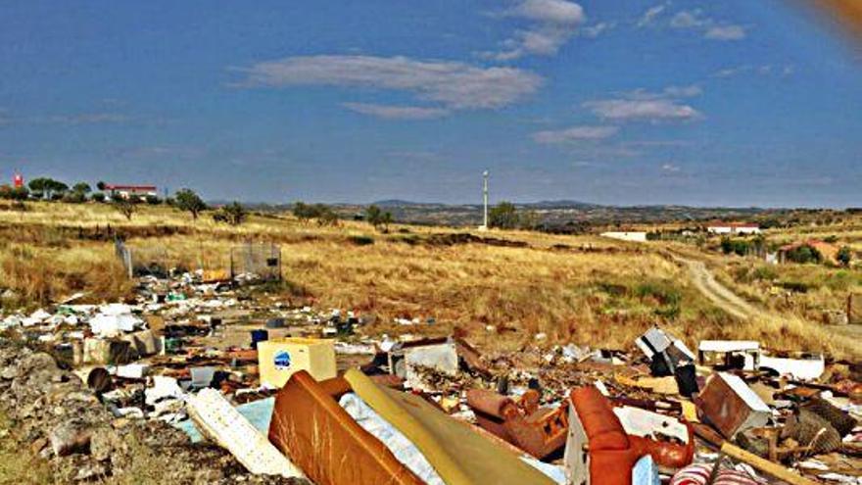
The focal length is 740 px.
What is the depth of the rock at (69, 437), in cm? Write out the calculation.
Opposite edges: (48, 437), (90, 437)
Physical size ≈ 30.2 cm
Size in pixels = 90 − 48 = 42 px
Distance = focal length × physical size ÷ size in pixels = 740 × 30.2 ÷ 42 = 532.1 cm
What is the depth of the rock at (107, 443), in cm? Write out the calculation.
Opposite edges: (105, 426), (105, 460)
Physical size ≈ 23.3 cm
Size in pixels = 460 − 426 = 34 px
Distance = focal length × physical size ÷ size in pixels = 740 × 23.3 ÷ 34 = 507.1 cm
